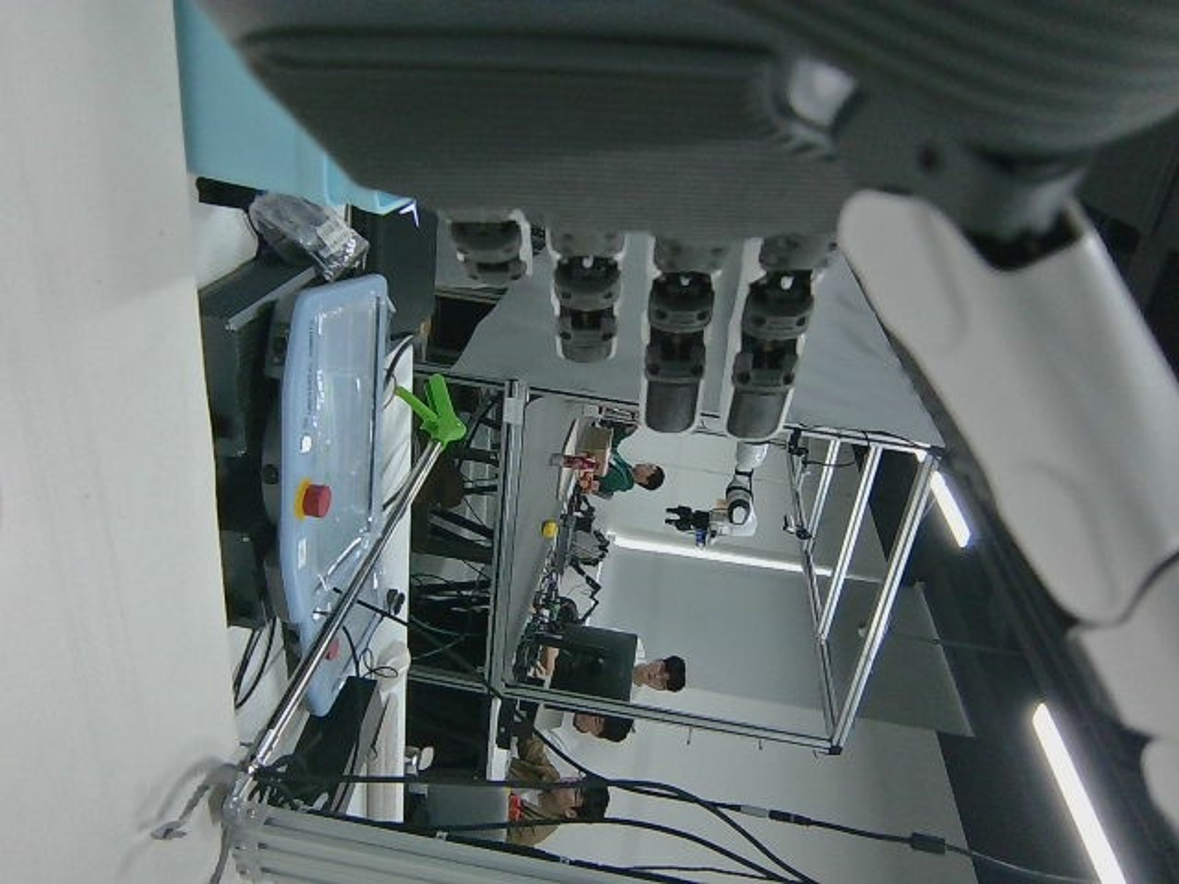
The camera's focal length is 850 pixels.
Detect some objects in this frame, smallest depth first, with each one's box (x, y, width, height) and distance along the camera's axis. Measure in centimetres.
light blue plastic bin: [175, 0, 238, 214], 50.9 cm
clear plastic bag: [249, 193, 119, 89], 76.5 cm
green clamp: [394, 374, 72, 72], 124.1 cm

